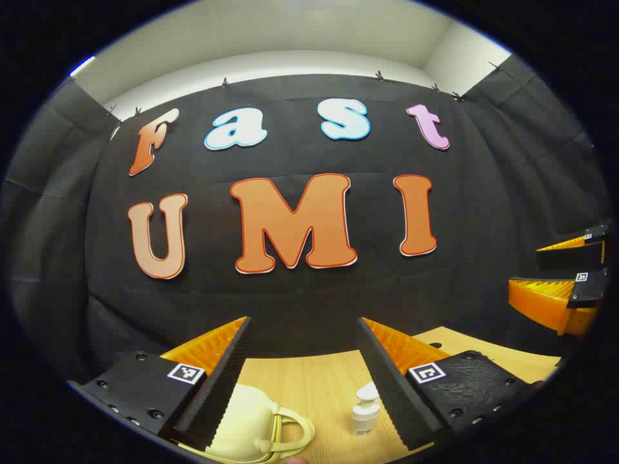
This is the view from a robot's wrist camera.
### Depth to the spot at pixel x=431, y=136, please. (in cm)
63.3 centimeters

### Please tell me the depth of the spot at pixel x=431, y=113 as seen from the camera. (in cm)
64.6 centimeters

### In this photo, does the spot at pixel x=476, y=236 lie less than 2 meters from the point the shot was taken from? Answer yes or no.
yes

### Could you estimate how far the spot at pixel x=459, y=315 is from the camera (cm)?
64.8 centimeters

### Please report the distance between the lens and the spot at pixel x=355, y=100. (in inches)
24.3 inches

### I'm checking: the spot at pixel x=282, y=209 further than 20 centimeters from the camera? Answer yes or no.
yes

